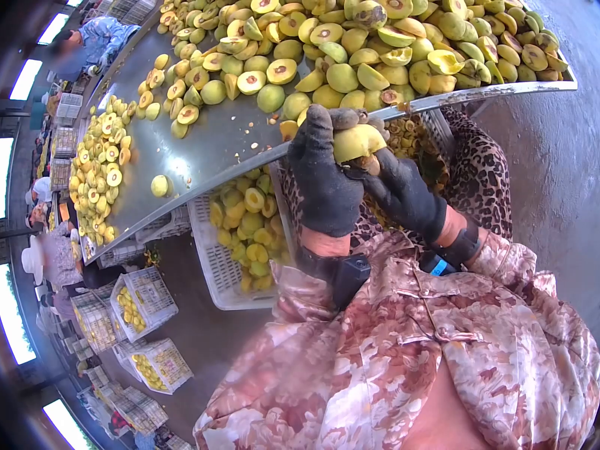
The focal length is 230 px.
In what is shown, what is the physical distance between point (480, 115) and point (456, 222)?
71.5 centimetres

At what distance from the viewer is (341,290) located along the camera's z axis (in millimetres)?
267

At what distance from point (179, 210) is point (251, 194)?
35.2cm

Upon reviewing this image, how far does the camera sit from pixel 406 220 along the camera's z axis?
0.855ft

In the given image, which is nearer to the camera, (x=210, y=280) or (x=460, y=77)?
(x=460, y=77)

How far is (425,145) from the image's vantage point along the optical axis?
56.1cm

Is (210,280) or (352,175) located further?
(210,280)

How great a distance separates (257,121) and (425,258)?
434 millimetres

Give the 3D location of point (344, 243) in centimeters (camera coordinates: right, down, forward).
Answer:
(5.5, 2.2, 27.8)

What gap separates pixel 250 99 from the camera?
477 millimetres

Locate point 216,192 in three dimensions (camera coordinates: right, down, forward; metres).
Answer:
(-0.295, -0.113, 0.770)

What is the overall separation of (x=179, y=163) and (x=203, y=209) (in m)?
0.223

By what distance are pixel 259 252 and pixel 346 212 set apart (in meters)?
0.537

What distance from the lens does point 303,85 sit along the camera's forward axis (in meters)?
0.389

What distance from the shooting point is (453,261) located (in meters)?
0.264

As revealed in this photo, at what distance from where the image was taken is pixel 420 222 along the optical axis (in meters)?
0.260

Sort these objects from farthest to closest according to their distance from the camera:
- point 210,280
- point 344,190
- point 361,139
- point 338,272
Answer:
point 210,280, point 338,272, point 344,190, point 361,139

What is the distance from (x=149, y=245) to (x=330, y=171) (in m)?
1.392

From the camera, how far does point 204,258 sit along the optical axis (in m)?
0.734

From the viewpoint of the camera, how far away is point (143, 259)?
1247mm

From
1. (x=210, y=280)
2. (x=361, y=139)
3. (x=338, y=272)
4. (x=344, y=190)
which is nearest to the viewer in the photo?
(x=361, y=139)

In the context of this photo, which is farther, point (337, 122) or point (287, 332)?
point (287, 332)

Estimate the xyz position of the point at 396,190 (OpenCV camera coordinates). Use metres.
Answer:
(0.112, -0.040, 0.249)
